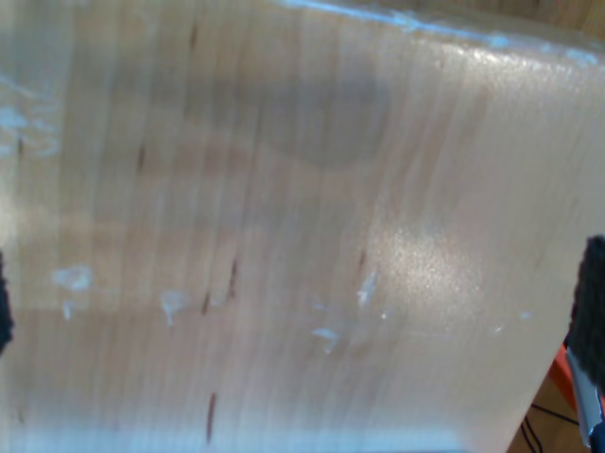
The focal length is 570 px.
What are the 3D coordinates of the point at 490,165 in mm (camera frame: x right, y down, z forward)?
(39, -13, 126)

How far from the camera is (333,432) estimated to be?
15.8 centimetres

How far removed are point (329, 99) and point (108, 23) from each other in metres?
0.041

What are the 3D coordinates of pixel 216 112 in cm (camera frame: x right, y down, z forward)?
(-1.8, -2.1, 10.9)

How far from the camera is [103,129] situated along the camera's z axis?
107 mm

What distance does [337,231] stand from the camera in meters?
0.127

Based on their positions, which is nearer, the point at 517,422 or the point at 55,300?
the point at 55,300

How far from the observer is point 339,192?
12.2 cm

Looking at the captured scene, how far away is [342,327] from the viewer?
0.461 ft

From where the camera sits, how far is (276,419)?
151 millimetres

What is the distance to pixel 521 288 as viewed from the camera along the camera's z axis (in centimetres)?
14.5

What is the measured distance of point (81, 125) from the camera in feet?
0.347

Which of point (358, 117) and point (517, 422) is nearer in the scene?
point (358, 117)

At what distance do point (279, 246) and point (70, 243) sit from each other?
4.3 centimetres

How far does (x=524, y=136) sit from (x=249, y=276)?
0.220 ft

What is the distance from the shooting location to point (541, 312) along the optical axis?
0.150 m

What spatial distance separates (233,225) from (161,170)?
1.9cm

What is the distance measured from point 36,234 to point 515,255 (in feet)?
0.351

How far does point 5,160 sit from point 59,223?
0.016 meters

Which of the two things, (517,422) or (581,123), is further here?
(517,422)

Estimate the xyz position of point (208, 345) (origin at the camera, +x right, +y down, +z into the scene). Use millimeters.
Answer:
(-24, 29, 135)
